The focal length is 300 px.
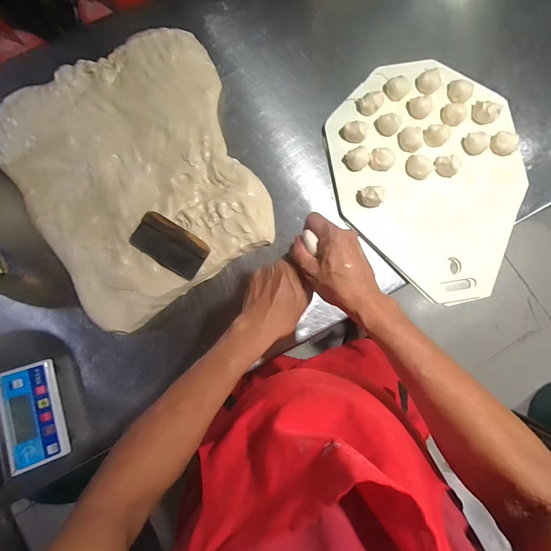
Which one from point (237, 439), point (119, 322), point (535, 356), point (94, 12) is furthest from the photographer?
point (535, 356)

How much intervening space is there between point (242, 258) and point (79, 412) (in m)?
0.441

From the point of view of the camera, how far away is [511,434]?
288 mm

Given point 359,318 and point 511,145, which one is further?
point 511,145

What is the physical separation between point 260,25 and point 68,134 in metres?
0.481

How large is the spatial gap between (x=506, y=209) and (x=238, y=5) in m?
0.760

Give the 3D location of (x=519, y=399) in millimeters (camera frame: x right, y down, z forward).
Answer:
(1100, 557, 1349)

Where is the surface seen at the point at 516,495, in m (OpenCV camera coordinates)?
(0.215, 0.196, 0.269)

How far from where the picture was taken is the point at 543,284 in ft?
4.788

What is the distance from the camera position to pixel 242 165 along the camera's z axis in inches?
24.30

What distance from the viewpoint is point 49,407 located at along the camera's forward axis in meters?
0.548

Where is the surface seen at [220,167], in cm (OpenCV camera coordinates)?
(-11.3, -22.3, 61.0)

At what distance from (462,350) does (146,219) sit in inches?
60.46

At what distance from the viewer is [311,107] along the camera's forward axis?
0.657 m

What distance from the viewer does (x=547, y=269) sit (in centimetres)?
145.9

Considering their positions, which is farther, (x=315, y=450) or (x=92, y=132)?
(x=92, y=132)

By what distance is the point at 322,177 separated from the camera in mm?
638

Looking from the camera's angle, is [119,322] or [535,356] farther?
[535,356]

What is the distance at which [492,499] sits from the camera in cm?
28.9

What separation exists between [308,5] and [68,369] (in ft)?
3.346

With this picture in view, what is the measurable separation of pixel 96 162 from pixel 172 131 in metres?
0.166

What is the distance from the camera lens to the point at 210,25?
0.676 metres

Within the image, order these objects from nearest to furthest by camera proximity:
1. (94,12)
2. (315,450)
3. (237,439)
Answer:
(315,450) → (237,439) → (94,12)
